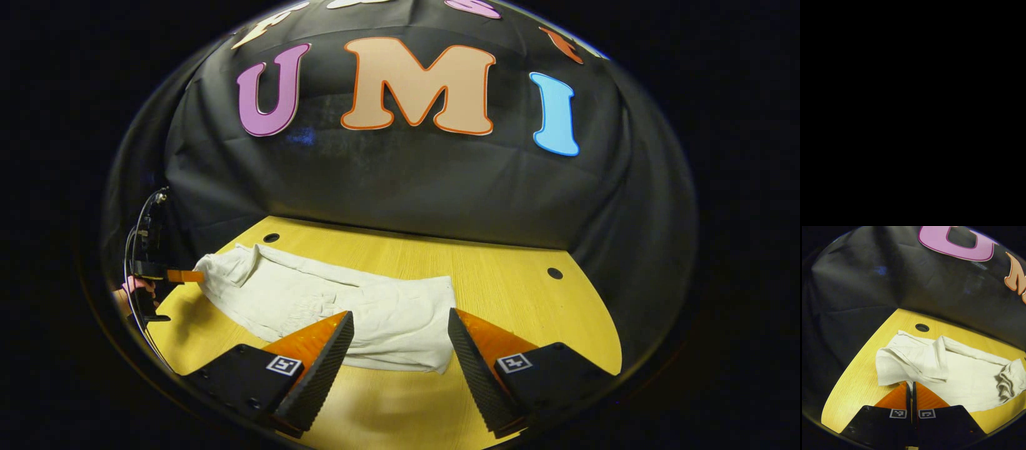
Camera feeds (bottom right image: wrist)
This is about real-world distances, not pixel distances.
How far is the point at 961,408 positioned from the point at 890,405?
0.070m

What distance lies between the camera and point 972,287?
0.292 m

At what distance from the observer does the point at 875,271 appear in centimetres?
27.1

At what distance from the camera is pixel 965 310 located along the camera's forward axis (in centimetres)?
38.6

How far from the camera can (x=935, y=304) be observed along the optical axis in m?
0.399

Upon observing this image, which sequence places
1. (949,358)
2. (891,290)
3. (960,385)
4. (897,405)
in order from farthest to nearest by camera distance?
(891,290)
(949,358)
(960,385)
(897,405)

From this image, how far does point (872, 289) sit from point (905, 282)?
13.2 centimetres

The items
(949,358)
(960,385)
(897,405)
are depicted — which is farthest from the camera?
(949,358)

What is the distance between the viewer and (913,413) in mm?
67

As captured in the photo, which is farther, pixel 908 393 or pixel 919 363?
pixel 919 363

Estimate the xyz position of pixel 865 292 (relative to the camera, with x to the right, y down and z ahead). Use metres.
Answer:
(-0.189, -0.206, 0.320)

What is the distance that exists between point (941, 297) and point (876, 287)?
26.5 cm

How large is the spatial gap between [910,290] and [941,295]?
130 mm

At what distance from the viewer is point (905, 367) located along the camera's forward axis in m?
0.205

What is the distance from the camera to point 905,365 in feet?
0.682

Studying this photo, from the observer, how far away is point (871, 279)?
11.39 inches

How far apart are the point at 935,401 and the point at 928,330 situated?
0.313 m

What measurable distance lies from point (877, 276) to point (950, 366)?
0.425 meters

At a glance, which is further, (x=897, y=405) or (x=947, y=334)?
(x=947, y=334)

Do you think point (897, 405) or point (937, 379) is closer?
point (897, 405)

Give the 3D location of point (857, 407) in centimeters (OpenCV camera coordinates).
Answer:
(-11.0, 15.2, 12.2)

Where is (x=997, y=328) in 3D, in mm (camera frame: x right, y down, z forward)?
(463, -62, 403)

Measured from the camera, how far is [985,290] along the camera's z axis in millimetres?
282
